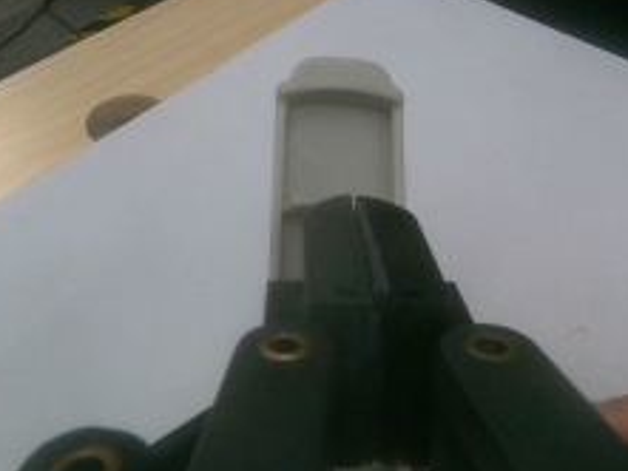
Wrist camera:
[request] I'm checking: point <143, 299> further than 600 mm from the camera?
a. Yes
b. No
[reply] b
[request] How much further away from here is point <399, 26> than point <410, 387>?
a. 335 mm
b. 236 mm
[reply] a
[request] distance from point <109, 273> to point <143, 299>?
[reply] 21 mm
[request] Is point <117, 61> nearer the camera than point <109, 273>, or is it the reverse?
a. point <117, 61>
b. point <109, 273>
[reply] b
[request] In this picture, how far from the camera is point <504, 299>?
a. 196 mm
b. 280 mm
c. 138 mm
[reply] b
